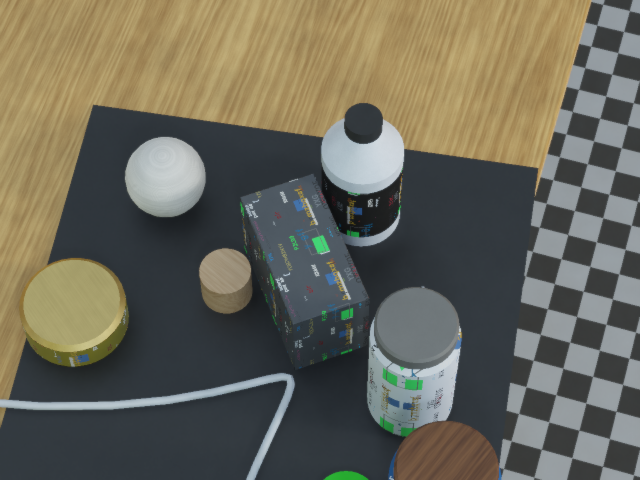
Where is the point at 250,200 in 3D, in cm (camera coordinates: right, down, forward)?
(-5.5, -3.1, 139.4)

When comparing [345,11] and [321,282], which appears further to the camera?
[345,11]

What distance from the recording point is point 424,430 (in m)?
1.239

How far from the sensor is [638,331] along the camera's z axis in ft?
7.870

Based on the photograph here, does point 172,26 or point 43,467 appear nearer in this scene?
point 43,467

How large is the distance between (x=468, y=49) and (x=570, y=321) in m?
0.907

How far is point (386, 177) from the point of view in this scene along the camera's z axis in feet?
4.542

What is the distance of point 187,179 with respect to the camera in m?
1.436

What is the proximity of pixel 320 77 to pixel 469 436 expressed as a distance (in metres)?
0.439

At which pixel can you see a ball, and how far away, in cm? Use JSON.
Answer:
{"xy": [165, 177], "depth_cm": 142.9}

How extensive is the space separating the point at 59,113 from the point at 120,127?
57 mm

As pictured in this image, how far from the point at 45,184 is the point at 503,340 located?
41.2cm

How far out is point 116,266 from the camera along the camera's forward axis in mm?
1459

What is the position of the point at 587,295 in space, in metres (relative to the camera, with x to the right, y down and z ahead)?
(0.369, 0.077, 2.427)

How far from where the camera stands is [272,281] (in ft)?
4.501

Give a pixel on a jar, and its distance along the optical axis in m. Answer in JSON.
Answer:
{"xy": [412, 360], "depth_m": 1.265}

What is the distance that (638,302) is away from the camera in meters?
2.421

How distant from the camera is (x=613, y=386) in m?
2.358

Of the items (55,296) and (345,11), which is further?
(345,11)
